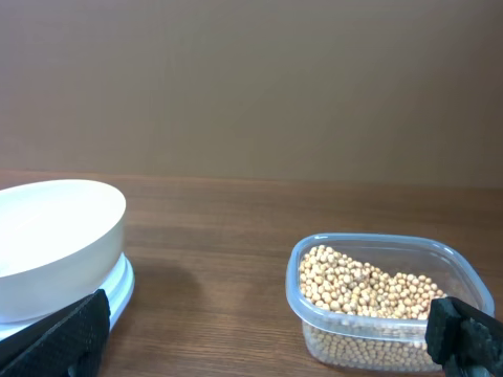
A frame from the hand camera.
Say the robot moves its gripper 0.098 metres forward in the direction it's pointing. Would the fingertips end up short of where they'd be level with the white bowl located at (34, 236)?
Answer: Yes
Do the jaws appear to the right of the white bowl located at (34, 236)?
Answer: Yes
